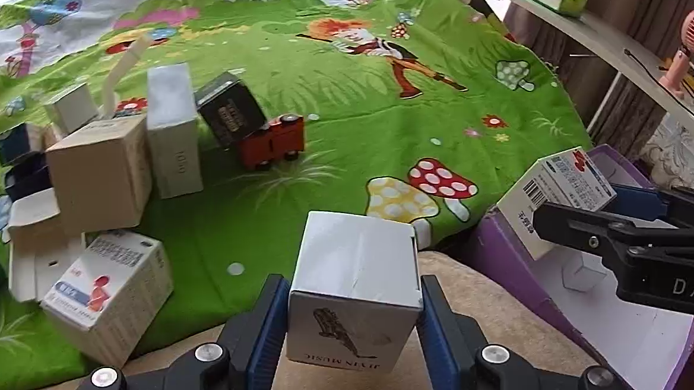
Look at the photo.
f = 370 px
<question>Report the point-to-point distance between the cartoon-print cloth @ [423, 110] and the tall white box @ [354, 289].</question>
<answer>around 32.3 cm</answer>
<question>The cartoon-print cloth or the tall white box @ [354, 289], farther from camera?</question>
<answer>the cartoon-print cloth</answer>
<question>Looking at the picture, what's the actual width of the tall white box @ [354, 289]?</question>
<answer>around 3.8 cm</answer>
